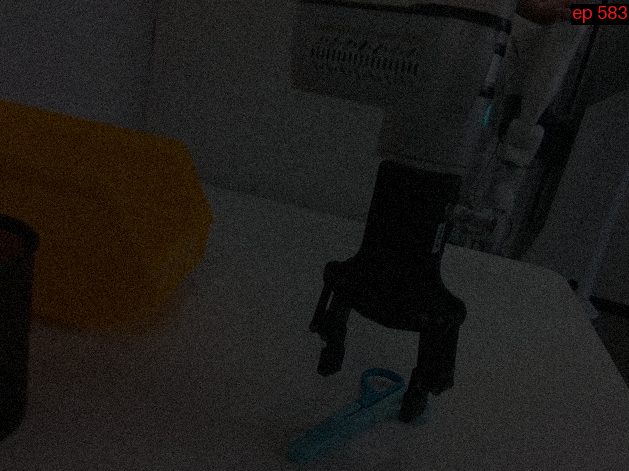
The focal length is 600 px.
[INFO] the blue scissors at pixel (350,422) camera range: 0.374 m
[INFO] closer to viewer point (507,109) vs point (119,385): point (119,385)
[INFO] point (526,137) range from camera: 1.725 m
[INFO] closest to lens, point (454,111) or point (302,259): point (454,111)
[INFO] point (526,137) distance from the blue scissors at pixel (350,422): 1.531 m
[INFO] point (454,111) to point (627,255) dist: 2.734 m
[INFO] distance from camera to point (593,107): 1.798 m
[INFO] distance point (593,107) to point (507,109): 0.241 m
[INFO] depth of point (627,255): 2.663 m
